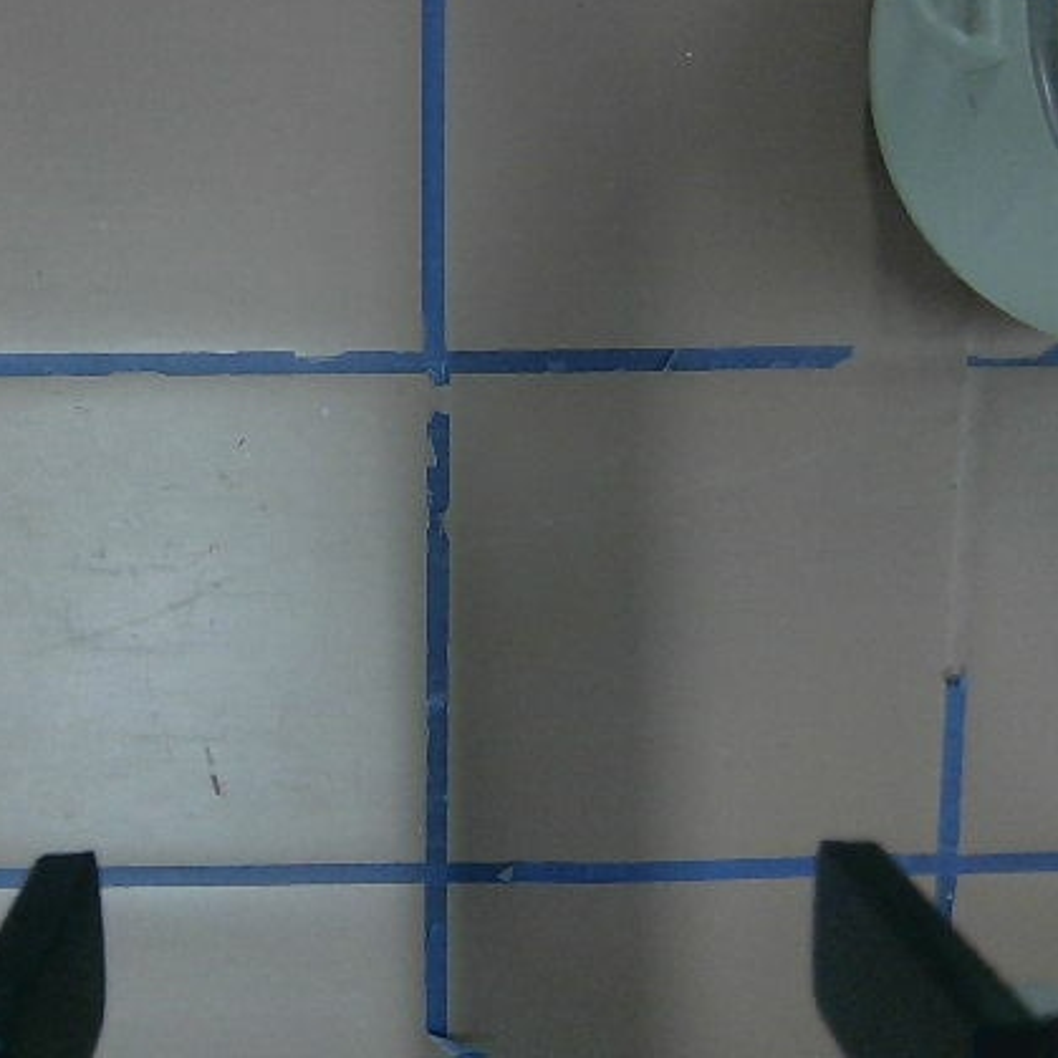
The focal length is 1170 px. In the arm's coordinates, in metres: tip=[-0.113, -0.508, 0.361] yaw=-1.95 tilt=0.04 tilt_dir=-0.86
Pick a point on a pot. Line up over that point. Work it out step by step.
Pot: pixel (983, 150)
Where the gripper would land: (376, 519)
Offset right in the image ≈ 0.225 m
Offset up in the image ≈ 0.146 m
Image right, in the arm's axes = (cos(yaw), sin(yaw)) = (cos(-1.95), sin(-1.95)) = (-0.370, -0.929)
Image up, in the arm's axes = (-sin(yaw), cos(yaw)) = (0.929, -0.370)
Move = offset right × image right + offset up × image up = 0.225 × (-0.370, -0.929) + 0.146 × (0.929, -0.370) = (0.052, -0.263) m
New position = tip + move = (-0.113, -0.508) + (0.052, -0.263) = (-0.061, -0.771) m
Length of the move = √(0.052² + (-0.263)²) = 0.268 m
Lined up before the move (within 0.02 m)? 0.268 ≥ 0.02, so no
